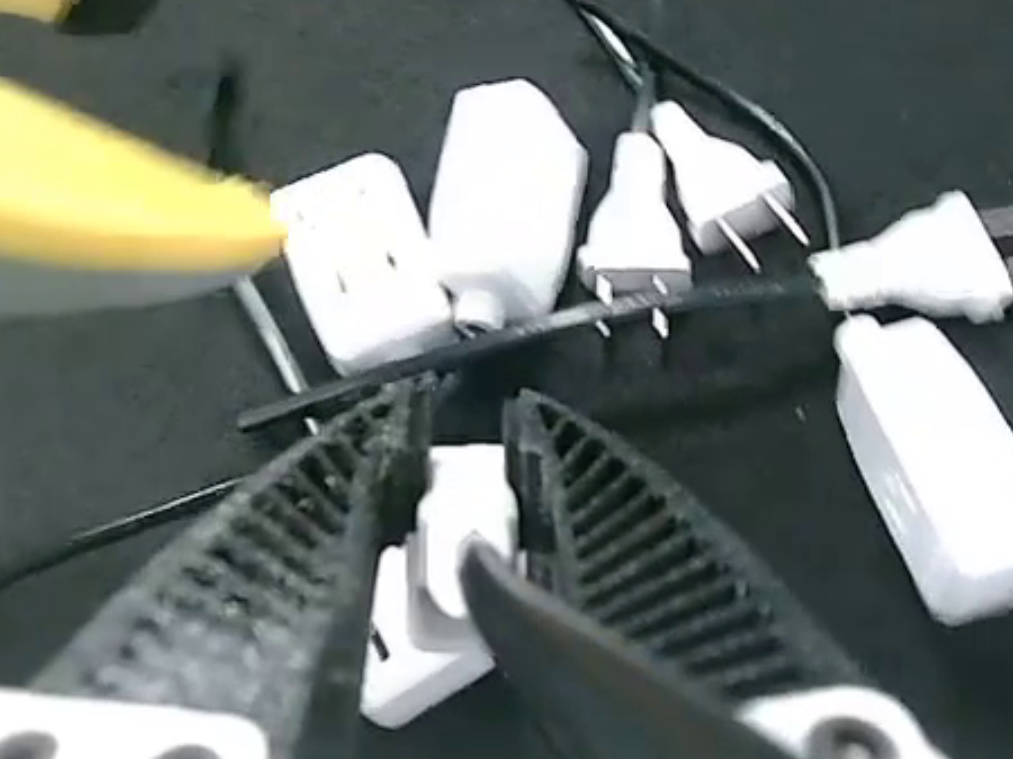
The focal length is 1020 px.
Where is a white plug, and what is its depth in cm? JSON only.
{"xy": [978, 525], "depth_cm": 17.2}
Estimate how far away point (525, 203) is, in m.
0.225
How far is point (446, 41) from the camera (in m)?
0.271
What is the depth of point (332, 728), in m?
0.083
